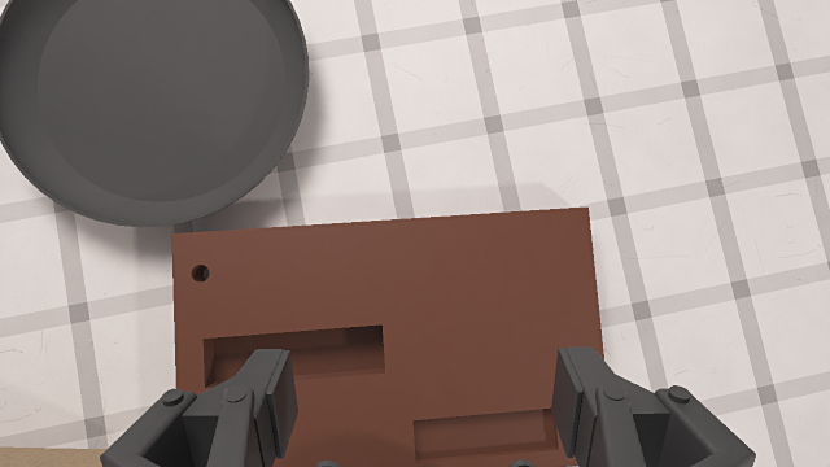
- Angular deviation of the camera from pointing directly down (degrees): 6
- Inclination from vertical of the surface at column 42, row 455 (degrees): 0
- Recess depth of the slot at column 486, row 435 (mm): 4
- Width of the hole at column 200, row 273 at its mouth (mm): 8
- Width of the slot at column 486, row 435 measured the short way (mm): 17
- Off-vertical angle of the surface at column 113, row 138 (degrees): 90
